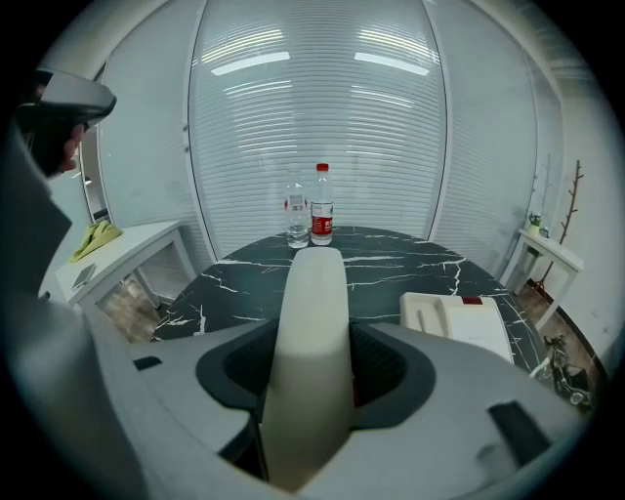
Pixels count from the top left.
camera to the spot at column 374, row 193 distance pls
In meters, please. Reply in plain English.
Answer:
The camera sees the spot at column 374, row 193 at a depth of 0.548 m.
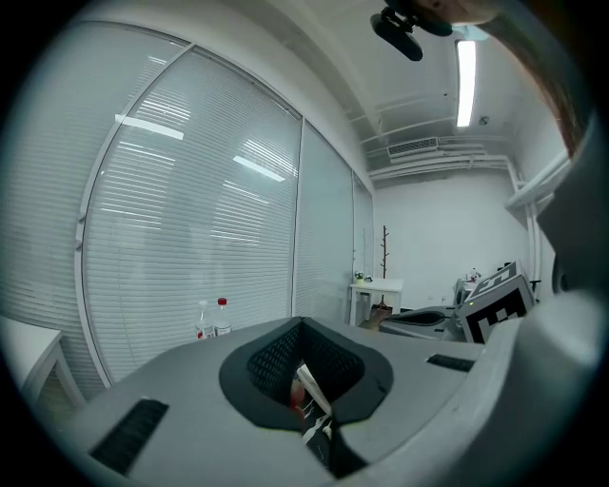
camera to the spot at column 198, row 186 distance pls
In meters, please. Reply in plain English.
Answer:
The camera sees the spot at column 198, row 186 at a depth of 0.533 m.
